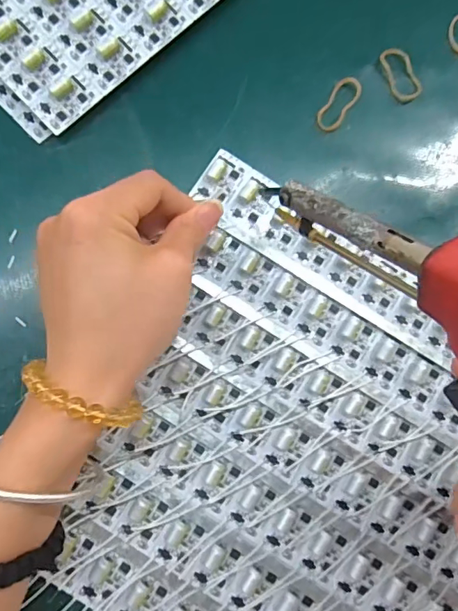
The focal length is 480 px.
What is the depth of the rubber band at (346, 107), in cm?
29.5
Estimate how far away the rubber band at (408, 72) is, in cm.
30.0
